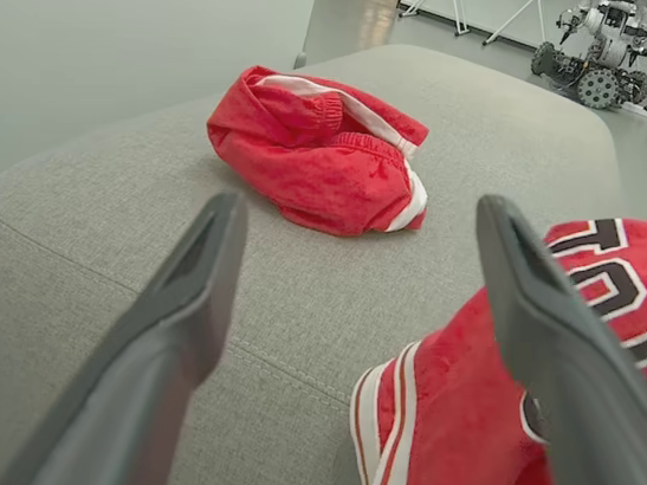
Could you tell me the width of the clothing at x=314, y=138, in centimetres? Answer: 11.9 centimetres
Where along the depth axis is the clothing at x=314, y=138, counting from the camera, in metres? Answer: 0.464 metres
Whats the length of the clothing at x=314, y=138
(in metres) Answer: 0.183 metres
